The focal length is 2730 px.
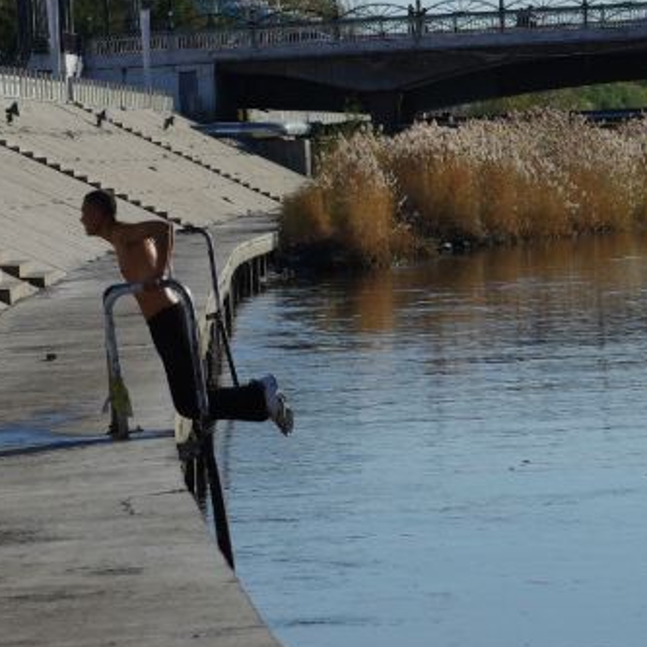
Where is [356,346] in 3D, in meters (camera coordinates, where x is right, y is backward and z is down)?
(0.38, -31.19, 0.27)

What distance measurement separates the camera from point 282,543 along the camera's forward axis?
1647 centimetres

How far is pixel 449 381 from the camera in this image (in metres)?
26.4

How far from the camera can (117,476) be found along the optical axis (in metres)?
13.6

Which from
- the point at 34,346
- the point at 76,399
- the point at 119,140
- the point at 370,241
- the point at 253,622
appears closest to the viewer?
the point at 253,622

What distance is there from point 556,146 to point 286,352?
28391 millimetres

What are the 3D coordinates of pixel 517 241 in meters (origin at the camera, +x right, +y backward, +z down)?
(3.77, -53.29, -1.59)

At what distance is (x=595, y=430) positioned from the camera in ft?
71.2

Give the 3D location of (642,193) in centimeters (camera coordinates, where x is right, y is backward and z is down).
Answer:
(687, -5925, -281)

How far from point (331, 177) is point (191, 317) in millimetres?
34641

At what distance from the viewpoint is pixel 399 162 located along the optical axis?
170ft

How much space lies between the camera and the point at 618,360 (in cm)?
2802

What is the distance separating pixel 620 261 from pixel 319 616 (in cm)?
3293

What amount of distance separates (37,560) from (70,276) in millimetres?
23761

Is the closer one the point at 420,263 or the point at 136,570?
the point at 136,570

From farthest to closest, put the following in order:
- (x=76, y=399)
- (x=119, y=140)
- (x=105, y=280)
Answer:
(x=119, y=140), (x=105, y=280), (x=76, y=399)

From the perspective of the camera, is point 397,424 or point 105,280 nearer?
point 397,424

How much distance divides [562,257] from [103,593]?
38.5 meters

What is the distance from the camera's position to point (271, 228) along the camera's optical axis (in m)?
50.9

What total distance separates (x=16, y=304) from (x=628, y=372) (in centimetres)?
691

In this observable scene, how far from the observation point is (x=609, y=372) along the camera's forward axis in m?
26.8

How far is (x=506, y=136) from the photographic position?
5686 centimetres

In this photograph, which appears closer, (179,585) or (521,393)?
(179,585)
